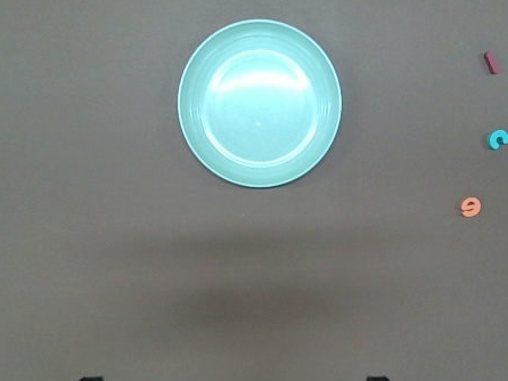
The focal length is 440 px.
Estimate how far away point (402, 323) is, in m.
0.609
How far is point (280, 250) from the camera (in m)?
0.587
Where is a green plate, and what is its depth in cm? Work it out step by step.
Pixel: (261, 104)
Endpoints: (233, 183), (286, 24)
Size in the image = √((286 − 233)² + (183 − 24)²) = 168 px
Physical size ≈ 19.8 cm
Distance = focal length × physical size ÷ size in the image = 440 × 19.8 ÷ 168 = 51.9 cm
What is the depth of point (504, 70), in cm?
55.1
